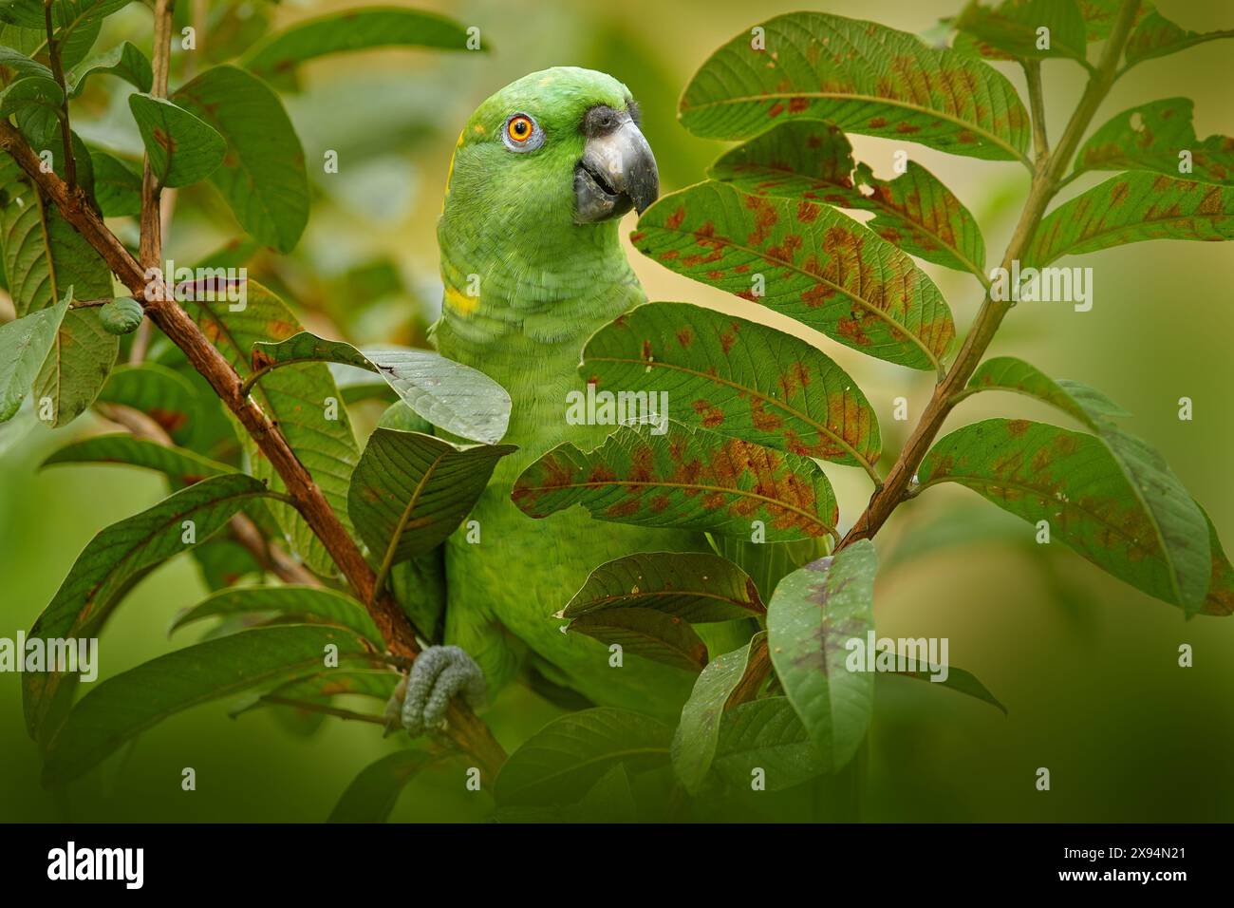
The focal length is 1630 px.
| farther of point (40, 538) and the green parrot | point (40, 538) |
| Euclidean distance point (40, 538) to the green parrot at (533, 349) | 26.0 cm |
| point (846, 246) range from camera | 47.5 cm |
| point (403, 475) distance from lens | 51.2 cm |
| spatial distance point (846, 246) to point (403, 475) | 15.4 cm |
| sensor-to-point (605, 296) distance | 63.9 cm |
